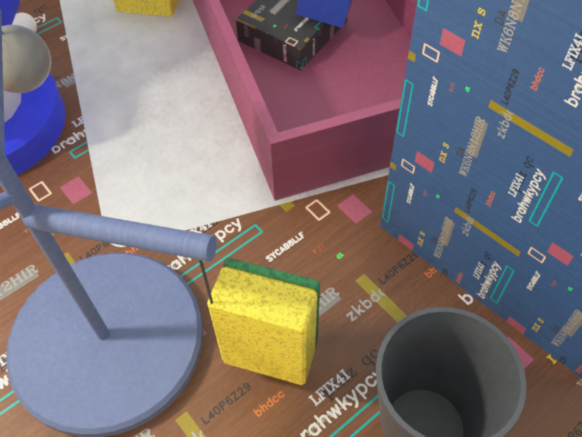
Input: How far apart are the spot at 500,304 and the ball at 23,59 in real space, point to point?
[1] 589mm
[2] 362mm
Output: [2] 362mm
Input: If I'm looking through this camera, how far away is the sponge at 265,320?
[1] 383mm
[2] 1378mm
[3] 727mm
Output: [1] 383mm
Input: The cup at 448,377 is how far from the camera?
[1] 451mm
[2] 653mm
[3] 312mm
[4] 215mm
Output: [1] 451mm
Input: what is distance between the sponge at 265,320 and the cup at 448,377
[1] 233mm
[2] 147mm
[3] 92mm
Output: [2] 147mm
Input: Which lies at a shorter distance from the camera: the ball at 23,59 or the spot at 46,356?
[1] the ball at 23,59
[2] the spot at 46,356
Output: [1] the ball at 23,59
